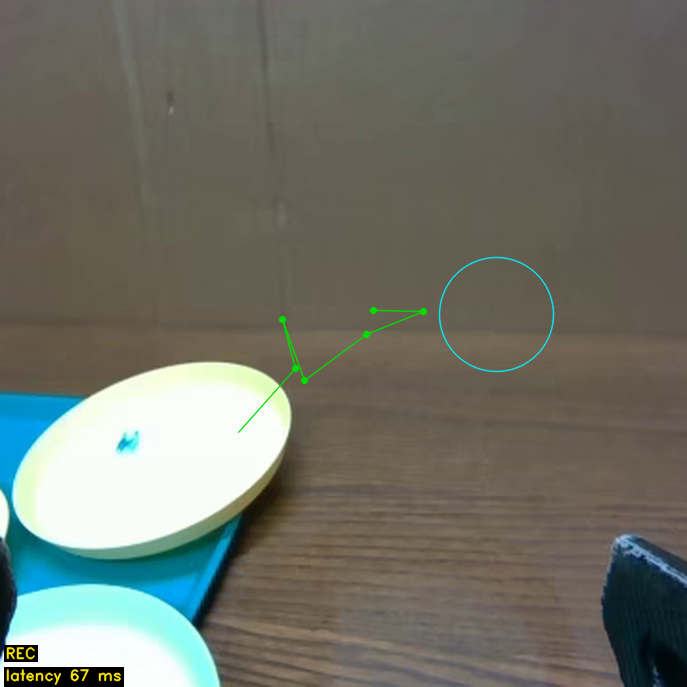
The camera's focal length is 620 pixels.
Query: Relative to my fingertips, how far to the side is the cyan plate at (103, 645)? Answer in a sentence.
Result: It's 3.7 in to the left.
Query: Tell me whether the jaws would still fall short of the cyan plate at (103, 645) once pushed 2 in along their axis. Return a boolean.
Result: True
